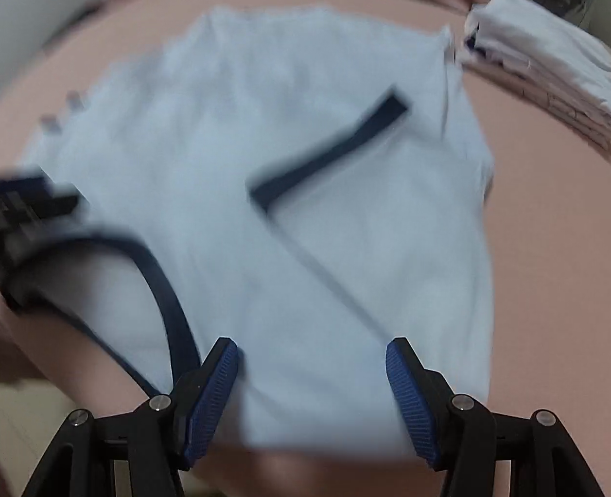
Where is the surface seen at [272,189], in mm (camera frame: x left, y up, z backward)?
(18, 32, -159)

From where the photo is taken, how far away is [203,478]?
9.7 centimetres

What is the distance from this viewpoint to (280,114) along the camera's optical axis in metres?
0.200

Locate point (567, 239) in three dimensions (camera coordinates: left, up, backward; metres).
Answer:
(-0.189, 0.009, -0.155)

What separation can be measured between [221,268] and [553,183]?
10.20 inches

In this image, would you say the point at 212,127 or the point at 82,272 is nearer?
the point at 82,272

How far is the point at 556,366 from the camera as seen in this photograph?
0.115 m

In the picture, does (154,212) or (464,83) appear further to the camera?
(464,83)

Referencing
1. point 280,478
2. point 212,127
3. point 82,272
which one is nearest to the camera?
point 280,478

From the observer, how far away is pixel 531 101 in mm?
249

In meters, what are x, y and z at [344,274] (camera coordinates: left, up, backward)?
(-0.017, -0.011, -0.131)

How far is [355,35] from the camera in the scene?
0.292 meters

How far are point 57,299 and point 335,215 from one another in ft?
0.556

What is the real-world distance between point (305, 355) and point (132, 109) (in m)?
0.248

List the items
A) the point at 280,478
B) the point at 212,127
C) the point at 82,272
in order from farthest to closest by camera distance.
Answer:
the point at 212,127
the point at 82,272
the point at 280,478

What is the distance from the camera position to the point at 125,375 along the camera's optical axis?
0.376 ft

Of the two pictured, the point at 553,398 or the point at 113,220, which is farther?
the point at 113,220

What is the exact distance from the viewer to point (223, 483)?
3.80 inches

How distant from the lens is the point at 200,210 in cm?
15.5

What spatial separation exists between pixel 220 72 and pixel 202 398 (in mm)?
270

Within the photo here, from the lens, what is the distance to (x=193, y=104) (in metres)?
0.210

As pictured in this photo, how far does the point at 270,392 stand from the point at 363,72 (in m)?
0.263

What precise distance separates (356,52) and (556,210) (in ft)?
0.794
